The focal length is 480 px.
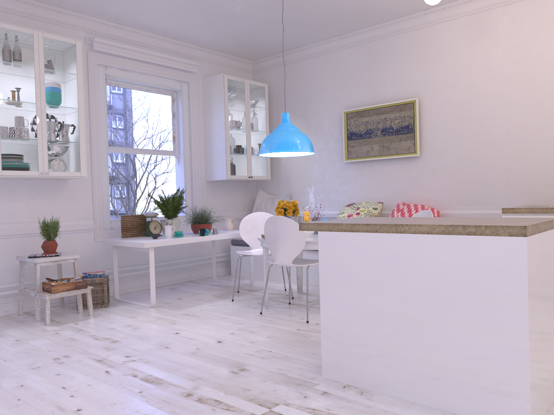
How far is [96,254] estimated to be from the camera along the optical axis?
507 centimetres

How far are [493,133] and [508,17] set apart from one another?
111cm

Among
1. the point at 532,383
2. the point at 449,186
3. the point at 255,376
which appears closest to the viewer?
the point at 532,383

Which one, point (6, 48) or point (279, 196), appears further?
point (279, 196)

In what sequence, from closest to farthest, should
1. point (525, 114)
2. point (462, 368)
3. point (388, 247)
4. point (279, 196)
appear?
point (462, 368), point (388, 247), point (525, 114), point (279, 196)

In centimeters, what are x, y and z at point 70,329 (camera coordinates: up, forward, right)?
(-96, 376, -162)

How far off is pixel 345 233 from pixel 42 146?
3.11m

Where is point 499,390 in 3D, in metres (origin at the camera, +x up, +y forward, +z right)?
(-0.77, 2.01, 0.93)

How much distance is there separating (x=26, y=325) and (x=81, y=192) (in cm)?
151

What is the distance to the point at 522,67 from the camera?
4.55 m

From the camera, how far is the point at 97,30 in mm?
5085

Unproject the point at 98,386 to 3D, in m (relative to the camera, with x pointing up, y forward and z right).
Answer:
(-0.96, 2.59, -0.96)

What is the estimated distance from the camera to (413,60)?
5271mm

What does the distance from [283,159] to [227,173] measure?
3.15 ft

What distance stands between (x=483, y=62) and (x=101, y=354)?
433cm

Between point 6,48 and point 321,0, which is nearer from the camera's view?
point 6,48

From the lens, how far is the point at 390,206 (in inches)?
217

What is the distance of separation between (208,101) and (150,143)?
3.09ft

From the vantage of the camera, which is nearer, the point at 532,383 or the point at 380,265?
the point at 532,383

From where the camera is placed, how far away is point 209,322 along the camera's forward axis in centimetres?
387

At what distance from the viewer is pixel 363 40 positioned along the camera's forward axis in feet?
18.5

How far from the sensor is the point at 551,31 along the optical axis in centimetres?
438

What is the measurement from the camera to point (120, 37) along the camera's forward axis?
5.29 m
